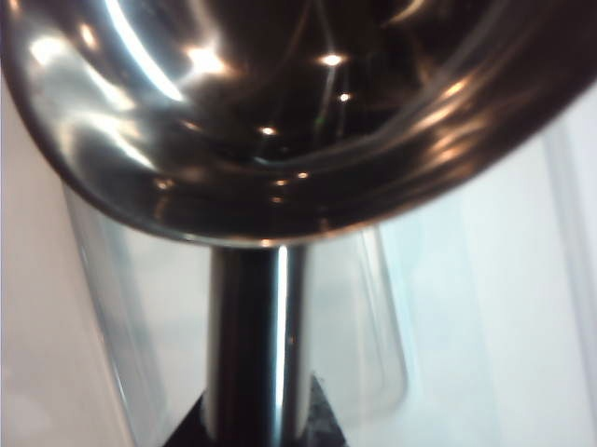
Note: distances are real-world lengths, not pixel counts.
Please estimate how far the spot at pixel (341, 369) lies from the spot at pixel (15, 346).
About 0.131 m
Could you estimate how far the spot at pixel (556, 133) is from the camera?
About 0.191 m
Straight-line distance, the spot at pixel (52, 327) to the spot at pixel (485, 336)?
About 0.182 m
